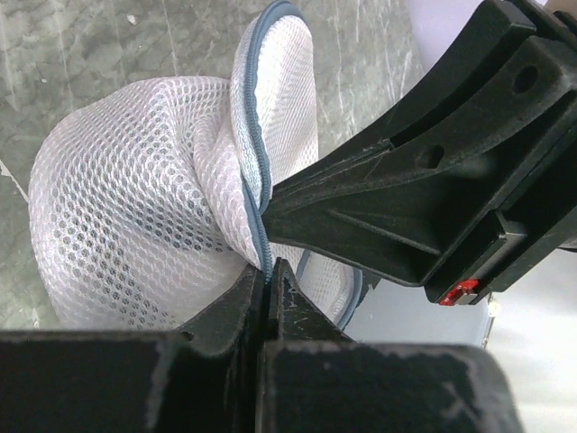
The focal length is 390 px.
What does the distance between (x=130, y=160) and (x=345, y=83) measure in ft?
1.185

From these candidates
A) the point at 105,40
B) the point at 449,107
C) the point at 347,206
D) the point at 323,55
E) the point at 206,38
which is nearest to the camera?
the point at 449,107

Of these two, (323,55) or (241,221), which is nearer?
(241,221)

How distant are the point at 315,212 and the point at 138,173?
68 millimetres

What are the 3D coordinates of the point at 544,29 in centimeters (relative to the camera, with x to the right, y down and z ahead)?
(7.8, -5.7, 11.7)

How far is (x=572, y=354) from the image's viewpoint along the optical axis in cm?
91.6

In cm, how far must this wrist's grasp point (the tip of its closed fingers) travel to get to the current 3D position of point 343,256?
3.2

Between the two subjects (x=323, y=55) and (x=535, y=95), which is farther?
(x=323, y=55)

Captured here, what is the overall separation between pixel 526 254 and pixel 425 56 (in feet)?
2.085

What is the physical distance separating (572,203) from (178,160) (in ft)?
0.426

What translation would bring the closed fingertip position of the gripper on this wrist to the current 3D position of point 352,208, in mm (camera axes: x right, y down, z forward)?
(31, -21, 2)

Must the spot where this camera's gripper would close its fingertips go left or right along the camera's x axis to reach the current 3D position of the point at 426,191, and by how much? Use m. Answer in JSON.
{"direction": "right", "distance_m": 0.058}

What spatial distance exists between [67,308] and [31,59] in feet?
0.476

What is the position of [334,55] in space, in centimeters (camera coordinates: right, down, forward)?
(5.1, -18.1, 43.8)

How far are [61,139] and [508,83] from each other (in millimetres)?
162

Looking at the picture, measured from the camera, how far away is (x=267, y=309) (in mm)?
98

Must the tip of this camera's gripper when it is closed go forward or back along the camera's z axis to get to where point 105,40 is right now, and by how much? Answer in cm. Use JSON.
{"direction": "forward", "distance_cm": 9.3}

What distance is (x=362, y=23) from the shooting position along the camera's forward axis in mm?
491

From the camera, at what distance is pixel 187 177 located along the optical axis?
0.463 ft

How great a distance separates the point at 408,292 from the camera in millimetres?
560

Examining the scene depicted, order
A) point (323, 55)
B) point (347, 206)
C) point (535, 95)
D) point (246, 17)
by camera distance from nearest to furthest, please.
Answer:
point (535, 95) → point (347, 206) → point (246, 17) → point (323, 55)

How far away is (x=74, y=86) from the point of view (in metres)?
0.227

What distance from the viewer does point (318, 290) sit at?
0.652ft

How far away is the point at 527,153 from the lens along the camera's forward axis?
116 mm

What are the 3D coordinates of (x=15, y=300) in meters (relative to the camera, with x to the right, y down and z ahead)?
(-0.143, 0.044, 0.202)

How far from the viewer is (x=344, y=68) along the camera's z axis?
1.486 feet

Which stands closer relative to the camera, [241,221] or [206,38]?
[241,221]
